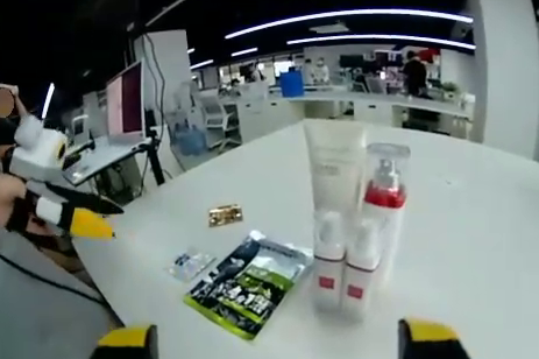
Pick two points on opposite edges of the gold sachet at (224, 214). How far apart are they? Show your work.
True size ≈ 6.5 cm
Endpoints: (208, 219), (241, 211)
Size in pixels = √((241 - 208)² + (219 - 211)²) = 34 px
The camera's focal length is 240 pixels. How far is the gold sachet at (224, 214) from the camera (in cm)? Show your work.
Distance = focal length · true size / size in pixels = 240 · 6.5 / 34 = 45.9 cm
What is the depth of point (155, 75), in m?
3.50
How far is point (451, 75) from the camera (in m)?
3.74
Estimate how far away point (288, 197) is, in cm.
49.2
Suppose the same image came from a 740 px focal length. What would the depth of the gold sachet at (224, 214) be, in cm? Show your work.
Distance = focal length · true size / size in pixels = 740 · 6.5 / 34 = 141.5 cm
